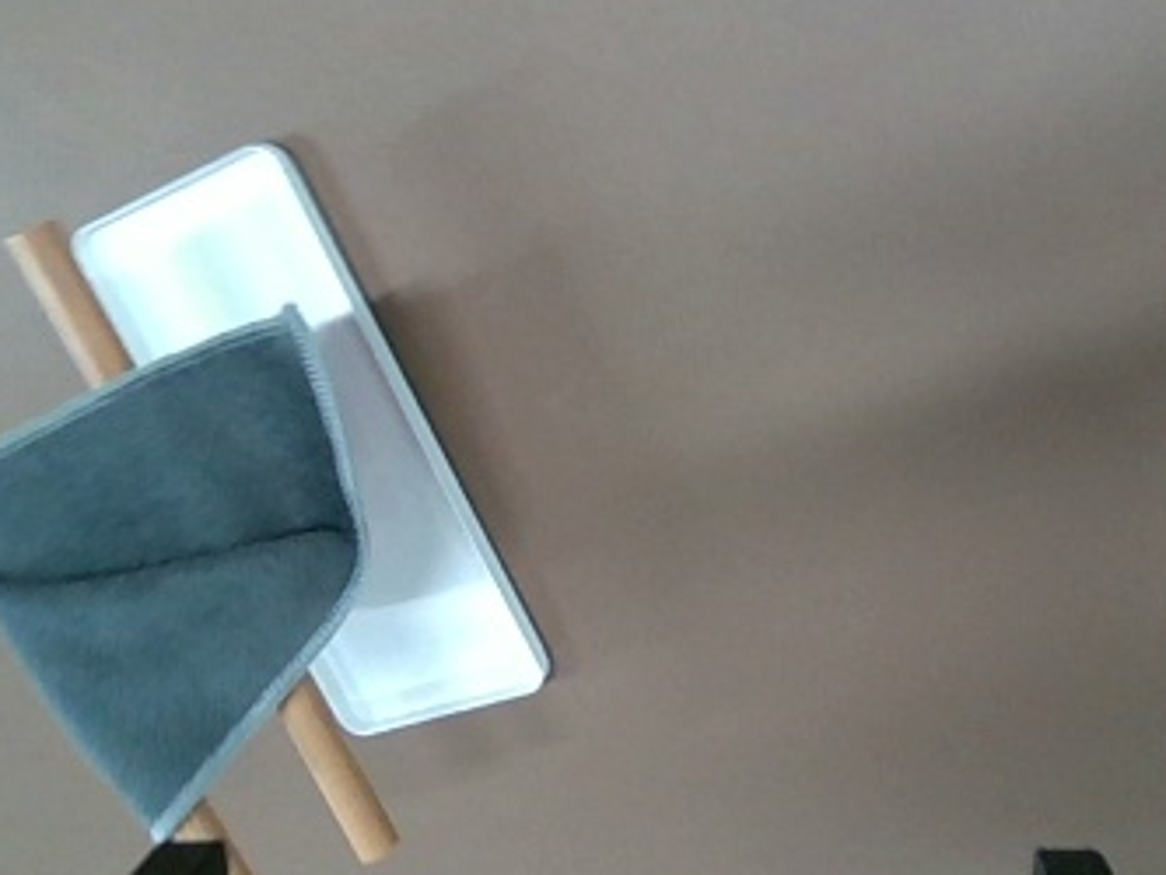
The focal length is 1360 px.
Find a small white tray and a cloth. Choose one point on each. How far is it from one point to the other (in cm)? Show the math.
Small white tray: at (232, 243), depth ≈ 51.9 cm
Cloth: at (169, 530), depth ≈ 43.8 cm
Gap across the image ≈ 10.0 cm
Depth gap = 51.9 − 43.8 = 8.1 cm
Distance = √(gap across the image² + depth gap²) = √(10.0² + 8.1²) = 12.9 cm
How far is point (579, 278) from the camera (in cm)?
48.8
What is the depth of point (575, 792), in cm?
57.2
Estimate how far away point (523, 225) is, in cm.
48.7
